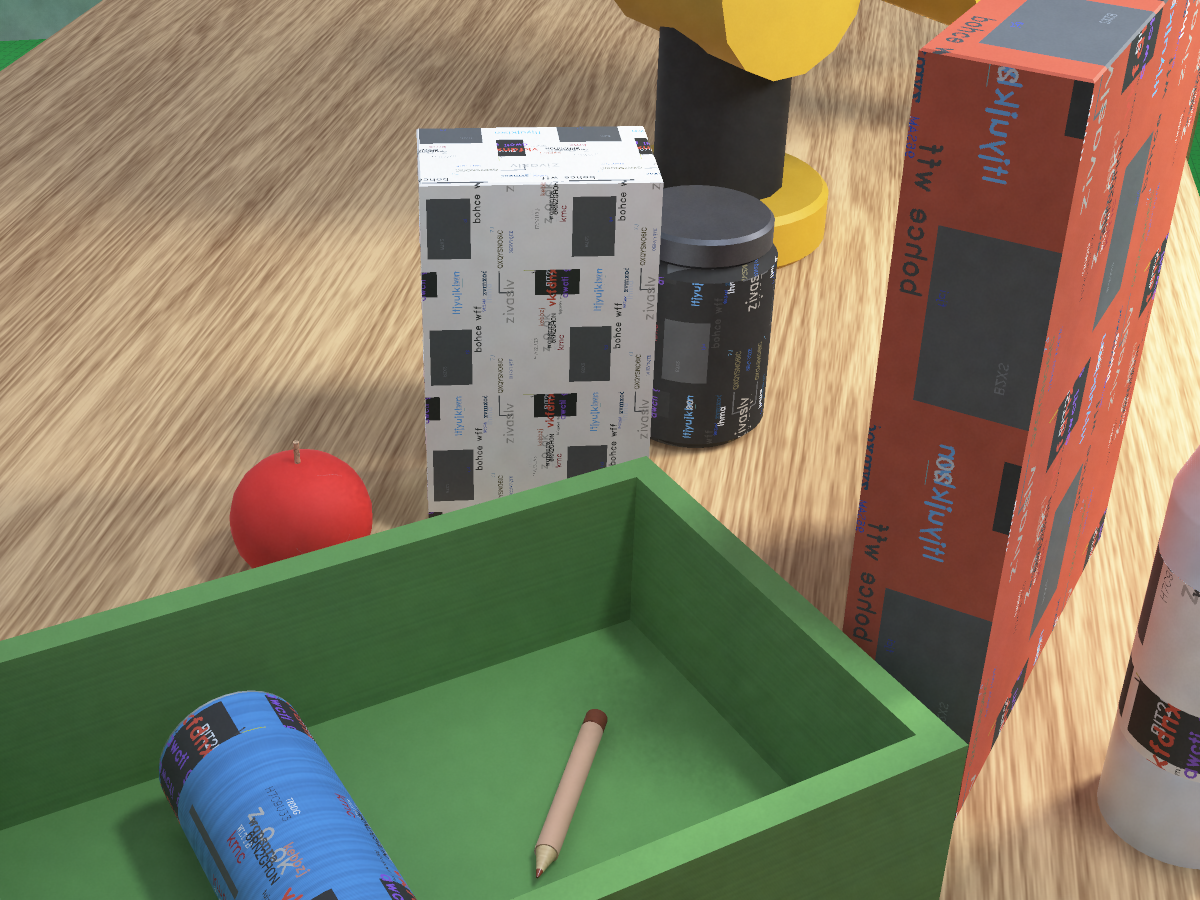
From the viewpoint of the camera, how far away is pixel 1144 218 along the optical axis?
2.066ft

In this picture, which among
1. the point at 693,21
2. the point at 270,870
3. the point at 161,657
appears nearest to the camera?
the point at 270,870

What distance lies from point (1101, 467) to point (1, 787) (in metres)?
0.456

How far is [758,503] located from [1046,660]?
0.524ft

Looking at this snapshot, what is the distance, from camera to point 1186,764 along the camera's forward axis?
584 millimetres

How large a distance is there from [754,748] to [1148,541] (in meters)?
0.248

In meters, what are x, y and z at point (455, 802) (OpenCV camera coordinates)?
(-0.053, 0.130, 0.619)

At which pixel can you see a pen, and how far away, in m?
[569, 790], 0.614 m

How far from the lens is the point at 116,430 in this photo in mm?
840

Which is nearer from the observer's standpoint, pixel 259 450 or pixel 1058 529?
pixel 1058 529

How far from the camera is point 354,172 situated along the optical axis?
1.131 m

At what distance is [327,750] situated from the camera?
25.24 inches

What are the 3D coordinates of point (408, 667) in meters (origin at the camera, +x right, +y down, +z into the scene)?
(-0.075, 0.086, 0.664)

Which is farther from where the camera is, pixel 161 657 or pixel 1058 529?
pixel 1058 529

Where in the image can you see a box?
[1013, 335]

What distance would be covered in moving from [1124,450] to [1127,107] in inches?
13.87

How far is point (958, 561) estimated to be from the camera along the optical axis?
56.9cm

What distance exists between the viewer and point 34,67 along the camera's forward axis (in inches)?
50.71

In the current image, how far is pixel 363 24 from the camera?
1.400 meters
